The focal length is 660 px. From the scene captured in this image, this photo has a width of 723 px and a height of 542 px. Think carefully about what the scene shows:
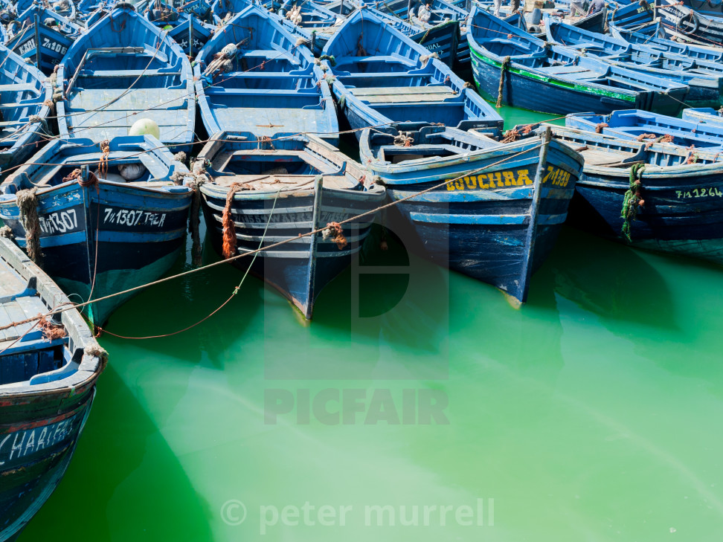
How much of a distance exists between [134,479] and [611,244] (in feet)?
24.8

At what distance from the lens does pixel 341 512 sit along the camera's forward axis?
588 cm

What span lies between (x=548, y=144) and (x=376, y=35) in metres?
9.18

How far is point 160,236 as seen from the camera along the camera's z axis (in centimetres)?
805

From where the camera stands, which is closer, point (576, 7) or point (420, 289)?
point (420, 289)

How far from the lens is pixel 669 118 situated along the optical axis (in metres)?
10.9

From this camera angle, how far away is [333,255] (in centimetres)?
817

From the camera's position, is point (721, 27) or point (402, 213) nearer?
point (402, 213)

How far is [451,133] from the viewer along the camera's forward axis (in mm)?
10056

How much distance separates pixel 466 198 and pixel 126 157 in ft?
15.1

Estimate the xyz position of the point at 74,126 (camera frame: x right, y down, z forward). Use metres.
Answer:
(-4.66, -2.35, 10.73)

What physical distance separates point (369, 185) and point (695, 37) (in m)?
16.4

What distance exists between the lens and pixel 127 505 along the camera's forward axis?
18.9 ft

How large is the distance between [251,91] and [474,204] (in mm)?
5596

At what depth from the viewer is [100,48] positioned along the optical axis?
45.2 ft

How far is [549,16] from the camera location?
62.2 feet

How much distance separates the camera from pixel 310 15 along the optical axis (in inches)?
815

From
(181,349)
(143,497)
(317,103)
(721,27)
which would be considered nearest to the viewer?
(143,497)

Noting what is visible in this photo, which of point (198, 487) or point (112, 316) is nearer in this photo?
point (198, 487)

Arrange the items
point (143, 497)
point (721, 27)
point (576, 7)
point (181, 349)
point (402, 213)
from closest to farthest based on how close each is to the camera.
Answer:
point (143, 497) < point (181, 349) < point (402, 213) < point (721, 27) < point (576, 7)

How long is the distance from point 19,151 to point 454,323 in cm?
685

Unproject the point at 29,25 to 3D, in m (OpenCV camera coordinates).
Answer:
(-7.70, -5.69, 15.33)

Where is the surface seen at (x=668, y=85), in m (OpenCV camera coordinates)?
(6.52, -3.95, 14.15)
